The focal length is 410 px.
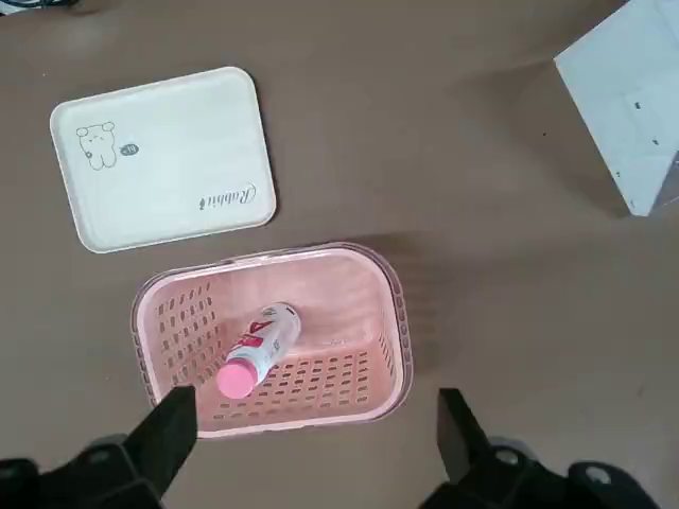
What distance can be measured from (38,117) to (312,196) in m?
0.421

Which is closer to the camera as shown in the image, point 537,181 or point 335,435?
point 537,181

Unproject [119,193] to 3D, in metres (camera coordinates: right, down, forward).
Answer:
(-0.328, -0.099, 0.605)

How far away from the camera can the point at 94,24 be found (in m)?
0.574

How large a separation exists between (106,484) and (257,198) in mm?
527

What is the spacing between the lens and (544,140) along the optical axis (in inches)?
21.70

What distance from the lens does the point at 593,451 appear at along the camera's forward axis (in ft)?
2.002

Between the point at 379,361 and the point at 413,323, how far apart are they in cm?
9.2

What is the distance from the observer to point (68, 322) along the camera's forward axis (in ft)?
2.114

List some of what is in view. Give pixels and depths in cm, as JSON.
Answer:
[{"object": "perforated plastic pink basket", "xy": [329, 379], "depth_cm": 54.3}]

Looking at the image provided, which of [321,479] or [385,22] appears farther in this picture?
[321,479]

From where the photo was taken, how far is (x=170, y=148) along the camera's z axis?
0.589 metres

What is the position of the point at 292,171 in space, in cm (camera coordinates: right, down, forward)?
(-6.9, -12.6, 58.3)

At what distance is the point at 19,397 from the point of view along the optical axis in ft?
2.199

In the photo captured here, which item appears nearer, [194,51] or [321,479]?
[194,51]

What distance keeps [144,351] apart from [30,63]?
469mm

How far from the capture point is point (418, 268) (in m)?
0.590

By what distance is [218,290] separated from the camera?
0.603 meters
